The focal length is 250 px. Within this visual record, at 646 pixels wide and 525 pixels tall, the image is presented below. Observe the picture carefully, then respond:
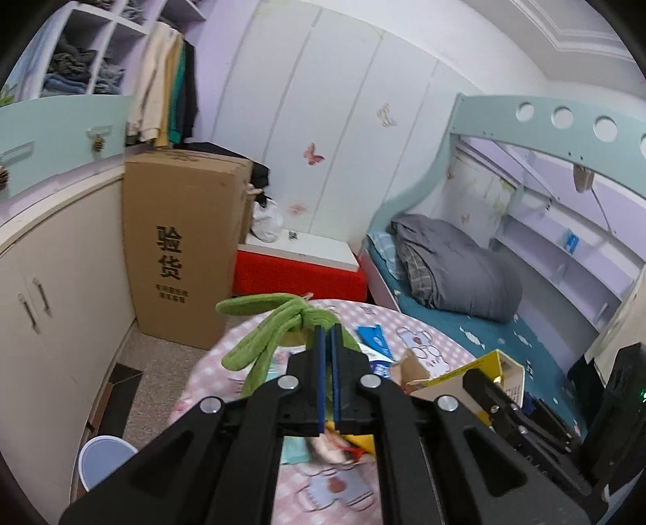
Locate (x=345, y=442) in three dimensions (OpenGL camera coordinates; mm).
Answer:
(21, -175, -208)

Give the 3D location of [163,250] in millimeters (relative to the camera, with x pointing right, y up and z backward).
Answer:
(-588, 71, -765)

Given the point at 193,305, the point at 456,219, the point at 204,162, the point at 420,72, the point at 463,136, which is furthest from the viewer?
the point at 456,219

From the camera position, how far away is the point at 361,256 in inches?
64.33

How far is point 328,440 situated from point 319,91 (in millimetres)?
1482

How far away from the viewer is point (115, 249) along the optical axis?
0.685 meters

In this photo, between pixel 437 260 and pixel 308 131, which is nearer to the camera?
pixel 437 260

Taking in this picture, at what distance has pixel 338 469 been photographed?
0.677ft

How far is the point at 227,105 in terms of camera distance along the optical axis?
1.079 meters

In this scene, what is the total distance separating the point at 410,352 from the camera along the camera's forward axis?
319 mm

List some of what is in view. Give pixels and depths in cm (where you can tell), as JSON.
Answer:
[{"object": "grey duvet", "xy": [456, 267], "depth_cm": 110.7}, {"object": "tall cardboard box", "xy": [182, 246], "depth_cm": 77.2}, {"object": "pale bin", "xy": [103, 460]}, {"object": "round table", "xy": [440, 339], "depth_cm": 47.2}]

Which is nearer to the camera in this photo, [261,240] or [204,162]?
[204,162]

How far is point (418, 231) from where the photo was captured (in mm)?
1364

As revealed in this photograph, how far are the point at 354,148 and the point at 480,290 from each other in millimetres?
1063

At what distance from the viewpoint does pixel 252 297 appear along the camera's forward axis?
5.83 inches

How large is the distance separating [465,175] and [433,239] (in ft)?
2.163

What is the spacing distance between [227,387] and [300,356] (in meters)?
0.225

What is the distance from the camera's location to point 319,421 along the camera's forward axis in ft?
0.209
